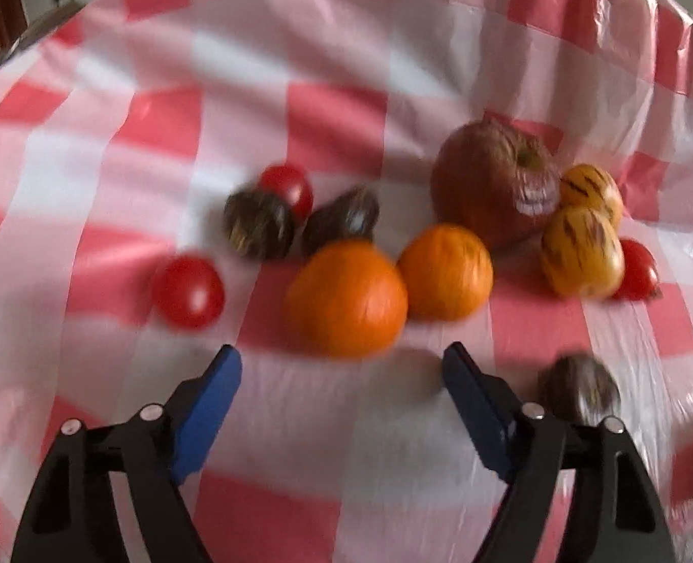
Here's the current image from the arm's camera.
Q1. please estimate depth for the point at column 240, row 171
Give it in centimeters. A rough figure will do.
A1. ~17 cm

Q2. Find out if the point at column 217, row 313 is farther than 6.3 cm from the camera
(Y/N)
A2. Y

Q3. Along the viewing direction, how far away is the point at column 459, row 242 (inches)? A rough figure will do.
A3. ~5 in

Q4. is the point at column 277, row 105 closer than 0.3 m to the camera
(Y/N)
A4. Y

